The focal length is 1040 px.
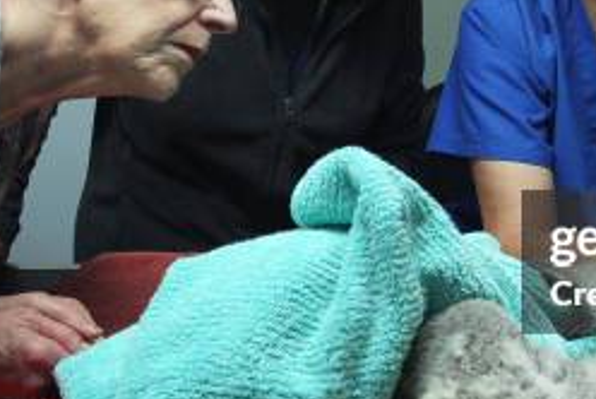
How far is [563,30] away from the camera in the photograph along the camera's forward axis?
1269 millimetres

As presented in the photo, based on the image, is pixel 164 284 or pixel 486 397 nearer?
pixel 486 397

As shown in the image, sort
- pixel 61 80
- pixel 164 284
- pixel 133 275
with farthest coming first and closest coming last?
pixel 133 275 > pixel 61 80 > pixel 164 284

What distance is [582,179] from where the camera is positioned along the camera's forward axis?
49.1 inches

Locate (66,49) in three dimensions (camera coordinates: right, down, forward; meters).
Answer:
(-0.21, -0.13, 0.94)

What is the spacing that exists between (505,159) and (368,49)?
14.3 inches

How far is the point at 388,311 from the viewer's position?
0.60 meters

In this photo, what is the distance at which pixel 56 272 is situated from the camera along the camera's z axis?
4.03ft

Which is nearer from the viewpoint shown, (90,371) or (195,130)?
(90,371)

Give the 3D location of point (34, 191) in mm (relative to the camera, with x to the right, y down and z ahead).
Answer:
(-744, -29, 3059)

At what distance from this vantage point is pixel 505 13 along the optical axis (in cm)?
128

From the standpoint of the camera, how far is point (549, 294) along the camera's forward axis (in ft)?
2.48

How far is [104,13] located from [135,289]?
305mm

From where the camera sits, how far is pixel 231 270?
0.69 meters

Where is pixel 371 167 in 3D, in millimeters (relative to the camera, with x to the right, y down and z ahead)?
(44, -20, 627)

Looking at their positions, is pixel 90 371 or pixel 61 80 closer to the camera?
pixel 90 371

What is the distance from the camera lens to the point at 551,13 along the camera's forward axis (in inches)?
50.1

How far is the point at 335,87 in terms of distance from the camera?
1.50 meters

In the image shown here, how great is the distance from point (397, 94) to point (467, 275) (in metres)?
0.93

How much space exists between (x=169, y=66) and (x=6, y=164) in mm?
187

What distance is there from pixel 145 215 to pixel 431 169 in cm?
42

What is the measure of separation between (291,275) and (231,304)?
41mm

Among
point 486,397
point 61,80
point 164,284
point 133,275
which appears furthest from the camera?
point 133,275
